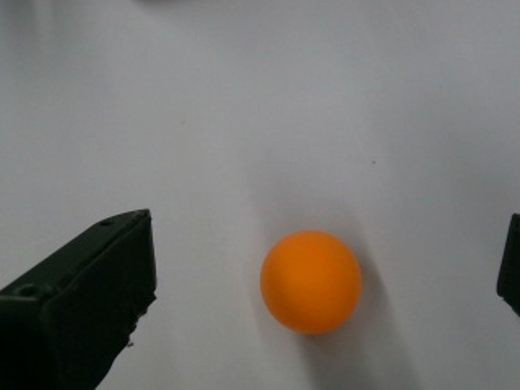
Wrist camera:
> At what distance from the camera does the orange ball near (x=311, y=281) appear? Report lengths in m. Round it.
0.12 meters
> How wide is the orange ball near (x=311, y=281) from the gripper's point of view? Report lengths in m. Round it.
0.04 meters
